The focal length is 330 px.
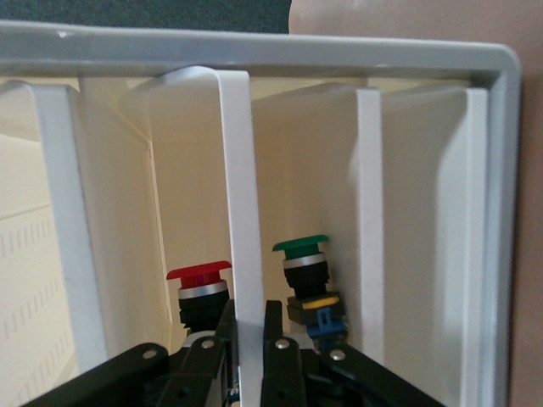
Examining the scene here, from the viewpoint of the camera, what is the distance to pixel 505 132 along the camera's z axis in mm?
174

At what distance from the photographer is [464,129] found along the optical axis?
0.18m

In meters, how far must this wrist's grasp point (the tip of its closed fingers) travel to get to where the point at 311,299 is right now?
0.05

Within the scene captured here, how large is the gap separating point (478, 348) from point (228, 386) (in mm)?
153

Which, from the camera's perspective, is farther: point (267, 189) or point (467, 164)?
point (267, 189)

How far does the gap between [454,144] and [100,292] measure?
198 millimetres

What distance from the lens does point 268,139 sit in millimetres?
276

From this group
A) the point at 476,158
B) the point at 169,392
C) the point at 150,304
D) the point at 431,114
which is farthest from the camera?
the point at 150,304

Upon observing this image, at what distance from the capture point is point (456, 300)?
0.20 m

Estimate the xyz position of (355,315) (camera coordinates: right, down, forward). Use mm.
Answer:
(45, 61, 184)

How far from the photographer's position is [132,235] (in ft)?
0.69

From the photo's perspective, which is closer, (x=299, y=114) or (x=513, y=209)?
(x=513, y=209)

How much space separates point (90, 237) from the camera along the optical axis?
13.1 centimetres

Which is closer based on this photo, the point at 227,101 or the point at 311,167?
the point at 227,101

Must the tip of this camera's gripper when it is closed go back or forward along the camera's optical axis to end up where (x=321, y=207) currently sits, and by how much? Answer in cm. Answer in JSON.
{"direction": "forward", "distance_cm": 5.0}

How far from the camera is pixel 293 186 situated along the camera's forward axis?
256mm

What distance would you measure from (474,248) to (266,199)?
15.7cm

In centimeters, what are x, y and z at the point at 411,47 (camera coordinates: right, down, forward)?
(6.4, -7.4, 15.2)

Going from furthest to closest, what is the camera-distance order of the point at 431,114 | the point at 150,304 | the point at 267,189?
the point at 267,189, the point at 150,304, the point at 431,114

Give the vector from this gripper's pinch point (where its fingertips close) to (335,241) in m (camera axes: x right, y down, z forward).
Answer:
(0.048, -0.041, 0.036)

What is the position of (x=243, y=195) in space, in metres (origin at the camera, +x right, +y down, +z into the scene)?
(-0.012, -0.005, 0.134)

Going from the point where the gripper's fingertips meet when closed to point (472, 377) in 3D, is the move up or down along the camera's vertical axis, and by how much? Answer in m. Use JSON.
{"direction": "down", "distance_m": 0.040}

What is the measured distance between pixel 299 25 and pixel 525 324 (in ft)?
1.51

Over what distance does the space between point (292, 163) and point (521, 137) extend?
0.470 feet

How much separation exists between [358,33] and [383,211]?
0.24 meters

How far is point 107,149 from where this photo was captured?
0.16 m

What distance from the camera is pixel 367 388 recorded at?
3.70 inches
